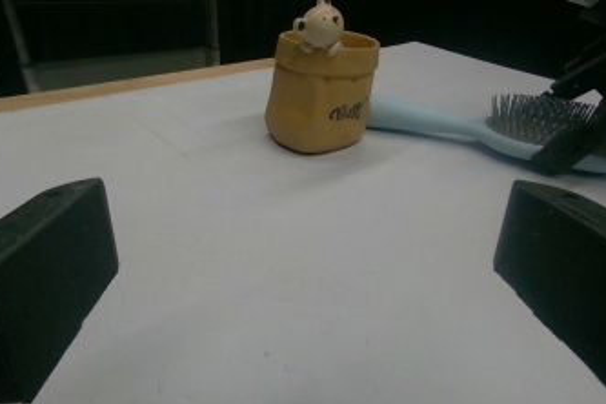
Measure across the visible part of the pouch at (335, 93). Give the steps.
Actual size: about 7.5 cm
Opposite edges: (272, 83), (369, 99)
Apparent size = sqrt((369 - 272)^2 + (99 - 83)^2) = 98 px
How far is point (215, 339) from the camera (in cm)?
16.4
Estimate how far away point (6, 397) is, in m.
0.06
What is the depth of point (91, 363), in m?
0.15
